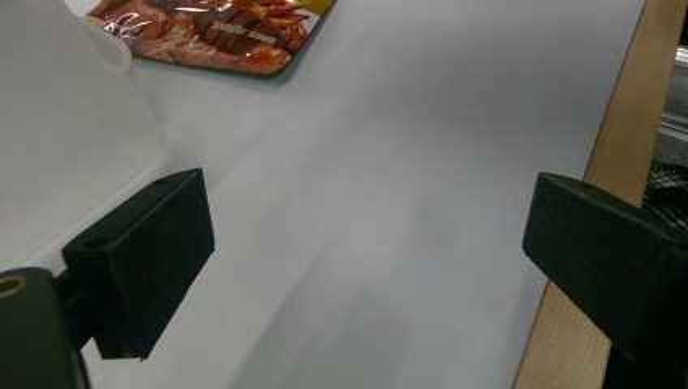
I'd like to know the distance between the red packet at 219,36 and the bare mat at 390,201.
~15.8 cm.
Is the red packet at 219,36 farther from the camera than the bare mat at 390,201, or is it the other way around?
The red packet.
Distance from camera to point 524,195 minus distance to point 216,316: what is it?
~3.1 cm.
